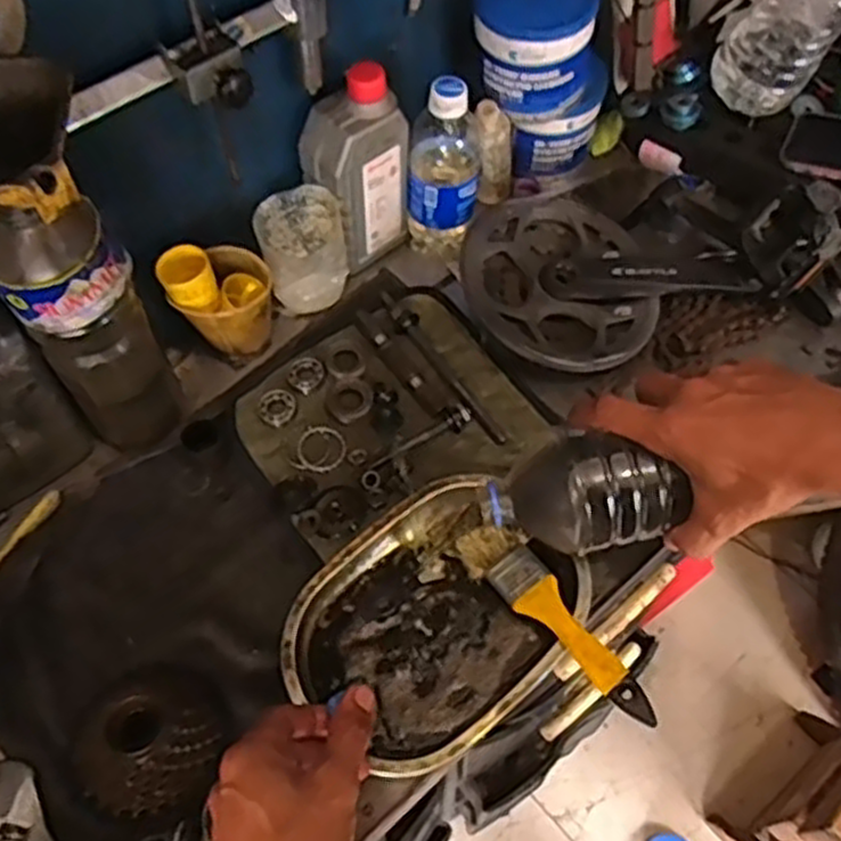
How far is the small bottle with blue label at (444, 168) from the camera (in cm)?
73.9
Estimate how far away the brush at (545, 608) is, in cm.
56.6
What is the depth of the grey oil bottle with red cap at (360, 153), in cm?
72.0
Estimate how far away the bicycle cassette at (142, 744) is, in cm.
55.0
